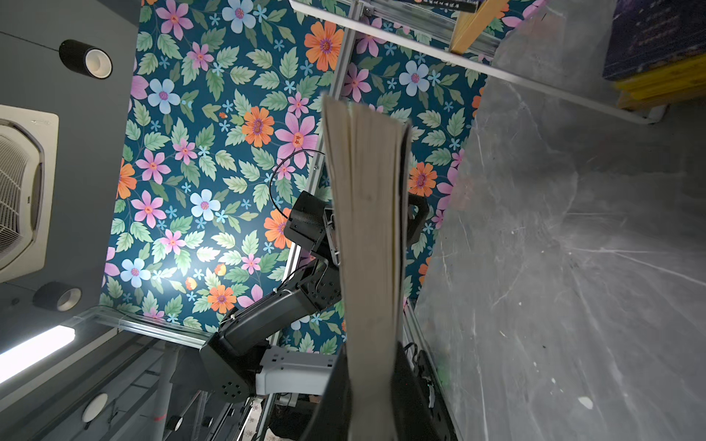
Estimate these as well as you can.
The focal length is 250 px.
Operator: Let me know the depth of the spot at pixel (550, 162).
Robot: Roughly 14.0 inches.
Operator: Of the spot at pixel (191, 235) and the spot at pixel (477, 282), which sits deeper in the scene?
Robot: The spot at pixel (191, 235) is further.
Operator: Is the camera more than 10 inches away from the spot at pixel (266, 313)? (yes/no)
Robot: Yes
